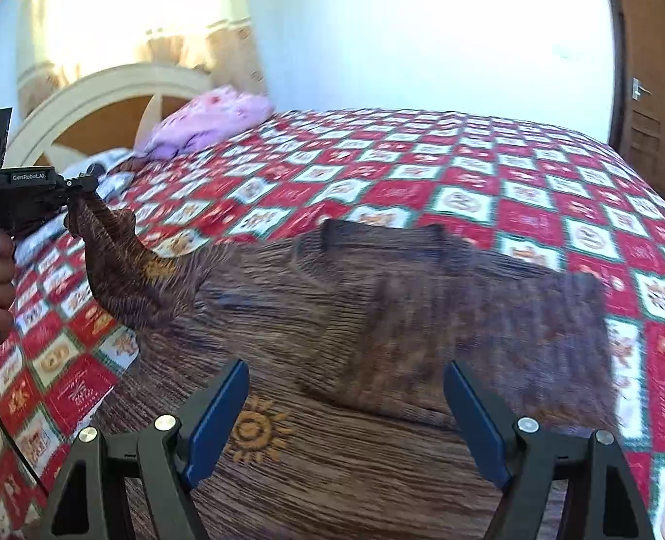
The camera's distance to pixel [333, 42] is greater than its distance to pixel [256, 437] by 160.2 centimetres.
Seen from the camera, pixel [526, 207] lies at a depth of 35.3 centimetres.
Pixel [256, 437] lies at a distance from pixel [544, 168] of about 65.9 centimetres.
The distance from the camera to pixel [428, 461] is 14.0 centimetres.
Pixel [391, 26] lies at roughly 153.9 centimetres from the camera.
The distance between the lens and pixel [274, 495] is 13.3 centimetres.
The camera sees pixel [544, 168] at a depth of 47.7 centimetres.
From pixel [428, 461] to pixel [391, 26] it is 232.0 centimetres.
